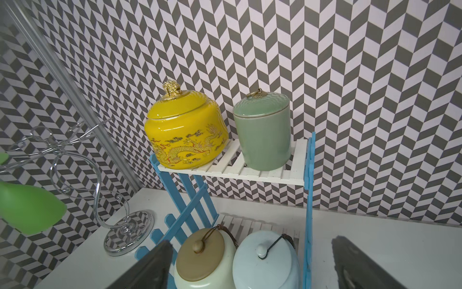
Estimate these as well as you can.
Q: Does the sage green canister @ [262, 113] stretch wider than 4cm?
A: Yep.
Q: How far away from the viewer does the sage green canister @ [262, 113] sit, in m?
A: About 0.193m.
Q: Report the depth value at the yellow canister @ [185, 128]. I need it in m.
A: About 0.233m.
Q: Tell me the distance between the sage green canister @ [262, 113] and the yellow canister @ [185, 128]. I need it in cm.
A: About 11.4cm.
